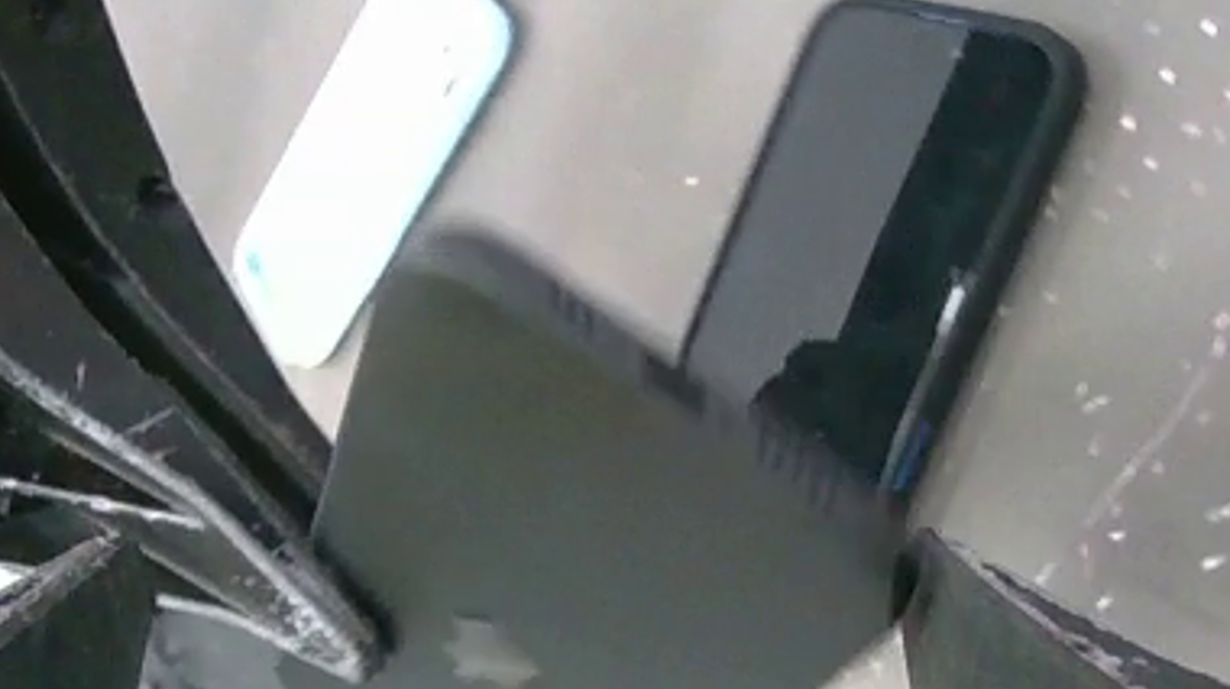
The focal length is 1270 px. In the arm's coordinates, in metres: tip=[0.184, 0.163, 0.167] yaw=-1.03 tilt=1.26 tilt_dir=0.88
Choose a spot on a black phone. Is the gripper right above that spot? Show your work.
Black phone: at (927, 114)
Spot straight below the gripper: (613, 574)
Error right in the image ≈ -0.020 m (measured parallel to the ground, though from here the point appears right of the landing spot)
Error up in the image ≈ 0.116 m
Image right, in the arm's axes = (cos(yaw), sin(yaw)) = (cos(-1.03), sin(-1.03)) = (0.515, -0.857)
Image up, in the arm's axes = (-sin(yaw), cos(yaw)) = (0.857, 0.515)
Move = error right × image right + error up × image up = -0.020 × (0.515, -0.857) + 0.116 × (0.857, 0.515) = (0.089, 0.077) m
Goal = tip + move = (0.184, 0.163) + (0.089, 0.077) = (0.273, 0.240) m
Distance to move = √(0.089² + 0.077²) = 0.118 m
Lined up (within 0.02 m)? 0.118 ≥ 0.02, so no
